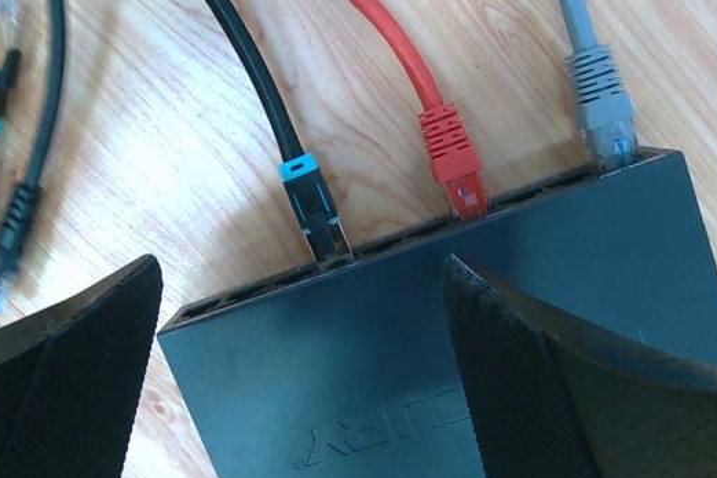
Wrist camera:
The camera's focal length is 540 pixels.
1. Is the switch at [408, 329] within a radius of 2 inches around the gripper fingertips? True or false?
True
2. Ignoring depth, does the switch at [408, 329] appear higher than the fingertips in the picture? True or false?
False
